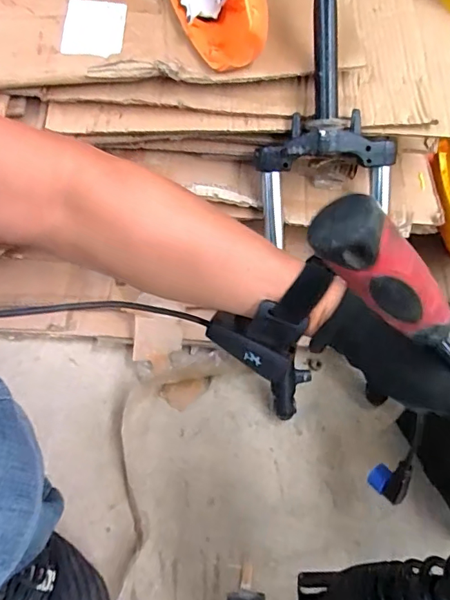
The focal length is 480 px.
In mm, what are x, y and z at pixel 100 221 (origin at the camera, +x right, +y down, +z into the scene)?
(-82, -53, 313)

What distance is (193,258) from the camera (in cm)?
32.2

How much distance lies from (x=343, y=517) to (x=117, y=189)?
511 millimetres

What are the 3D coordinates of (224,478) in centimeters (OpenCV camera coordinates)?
(0.1, 22.5, 65.2)

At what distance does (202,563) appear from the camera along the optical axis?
0.60 meters

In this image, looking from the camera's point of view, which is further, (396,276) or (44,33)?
(44,33)

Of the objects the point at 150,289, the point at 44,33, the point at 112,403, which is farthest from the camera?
the point at 112,403

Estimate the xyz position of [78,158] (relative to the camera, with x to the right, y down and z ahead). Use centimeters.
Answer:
(-9.5, -9.3, 30.4)

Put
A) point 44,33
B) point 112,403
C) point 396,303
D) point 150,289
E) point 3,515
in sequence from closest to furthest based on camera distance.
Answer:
point 3,515 → point 396,303 → point 150,289 → point 44,33 → point 112,403

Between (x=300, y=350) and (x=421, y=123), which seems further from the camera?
(x=300, y=350)

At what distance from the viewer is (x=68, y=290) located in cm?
74.2

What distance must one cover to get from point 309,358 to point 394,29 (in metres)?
0.48

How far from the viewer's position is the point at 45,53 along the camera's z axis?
52.8cm

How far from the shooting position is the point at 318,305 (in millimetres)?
316

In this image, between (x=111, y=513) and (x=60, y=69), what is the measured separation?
0.53m

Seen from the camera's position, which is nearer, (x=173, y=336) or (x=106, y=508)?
(x=106, y=508)

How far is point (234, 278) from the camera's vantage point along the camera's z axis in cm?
32.1

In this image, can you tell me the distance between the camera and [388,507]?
2.058 ft

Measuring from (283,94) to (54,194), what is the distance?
0.38 metres

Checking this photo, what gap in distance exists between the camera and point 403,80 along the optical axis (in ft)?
1.93

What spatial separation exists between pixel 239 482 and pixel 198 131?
0.45 metres

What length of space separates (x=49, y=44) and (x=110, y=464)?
52.5cm

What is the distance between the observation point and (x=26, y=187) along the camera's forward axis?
0.29 metres
